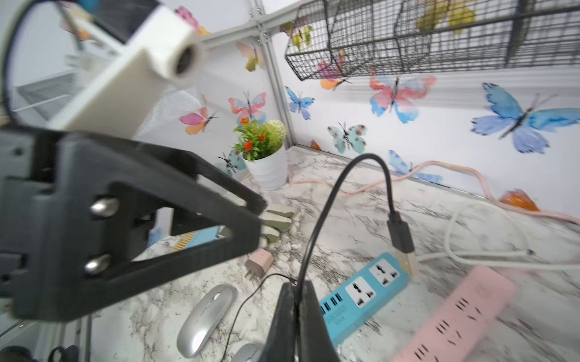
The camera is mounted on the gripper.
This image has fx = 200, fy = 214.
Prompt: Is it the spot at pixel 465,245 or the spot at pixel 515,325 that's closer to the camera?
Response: the spot at pixel 515,325

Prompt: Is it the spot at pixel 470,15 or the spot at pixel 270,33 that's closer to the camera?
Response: the spot at pixel 470,15

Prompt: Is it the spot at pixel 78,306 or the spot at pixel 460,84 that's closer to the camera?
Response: the spot at pixel 78,306

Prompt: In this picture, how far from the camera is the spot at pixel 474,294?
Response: approximately 0.275 m

